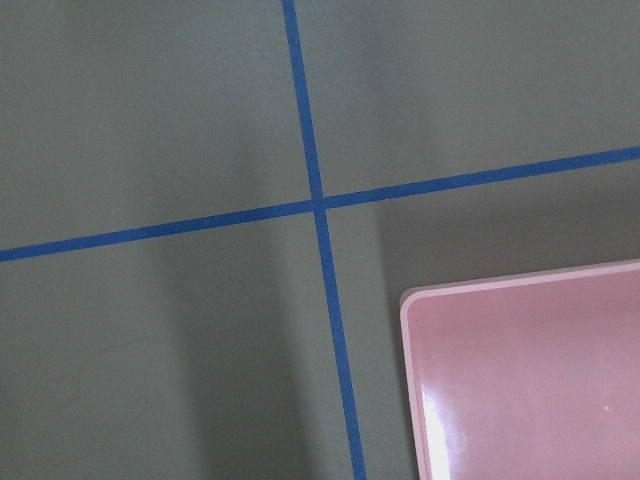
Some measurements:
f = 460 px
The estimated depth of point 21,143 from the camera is 40.4 cm.
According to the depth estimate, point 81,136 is 40.1 cm from the camera.
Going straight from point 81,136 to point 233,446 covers 29.7 cm.
